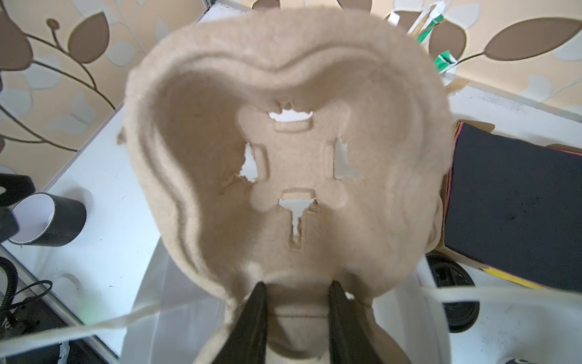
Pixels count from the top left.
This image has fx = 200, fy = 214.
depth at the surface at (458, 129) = 13 inches.
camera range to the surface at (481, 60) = 16 inches.
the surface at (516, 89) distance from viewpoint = 17 inches.
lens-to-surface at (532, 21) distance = 13 inches.
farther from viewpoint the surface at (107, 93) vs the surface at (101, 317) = The surface at (107, 93).
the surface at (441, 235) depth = 12 inches.
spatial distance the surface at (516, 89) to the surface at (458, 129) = 9 inches.
